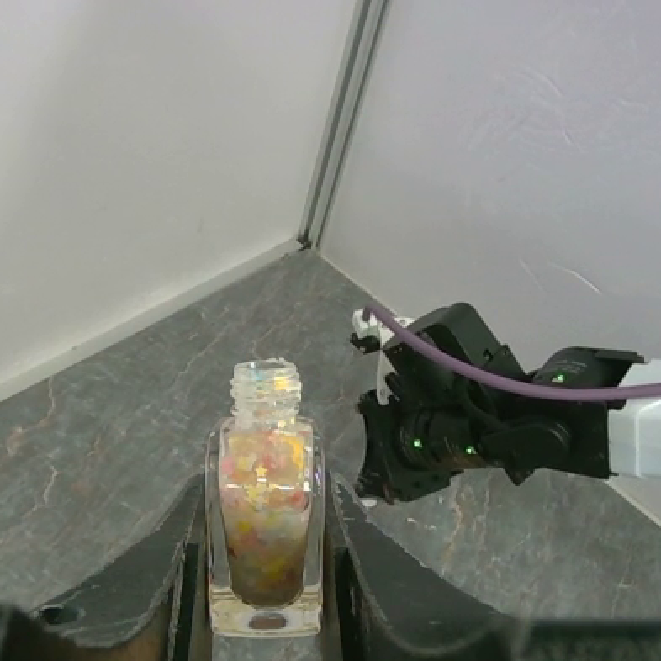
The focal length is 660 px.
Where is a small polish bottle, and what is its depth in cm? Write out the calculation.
Pixel: (263, 453)
Opposite edges: (265, 360), (265, 636)
Size in the image = 636 - 360 = 276 px
True size ≈ 5.0 cm
Distance = focal length * true size / size in the image = 660 * 5.0 / 276 = 12.0 cm
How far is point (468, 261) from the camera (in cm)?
82.9
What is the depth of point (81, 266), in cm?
69.8
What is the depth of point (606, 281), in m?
0.721
